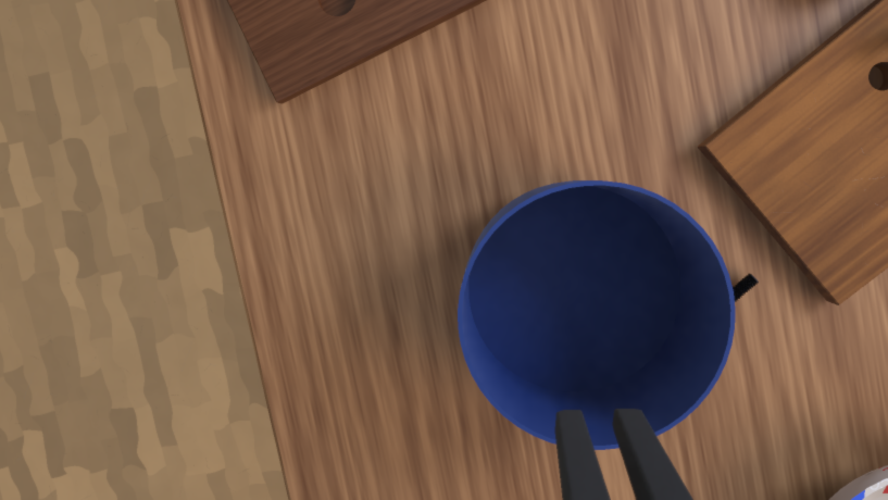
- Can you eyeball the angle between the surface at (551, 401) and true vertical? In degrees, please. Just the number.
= 2
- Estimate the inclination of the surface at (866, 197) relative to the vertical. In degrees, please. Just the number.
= 90
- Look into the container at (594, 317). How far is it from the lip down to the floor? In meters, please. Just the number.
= 0.06
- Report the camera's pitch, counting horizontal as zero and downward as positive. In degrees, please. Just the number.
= 83
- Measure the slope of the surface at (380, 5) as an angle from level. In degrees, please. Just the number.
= 0
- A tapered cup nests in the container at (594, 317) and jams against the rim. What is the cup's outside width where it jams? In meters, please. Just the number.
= 0.09
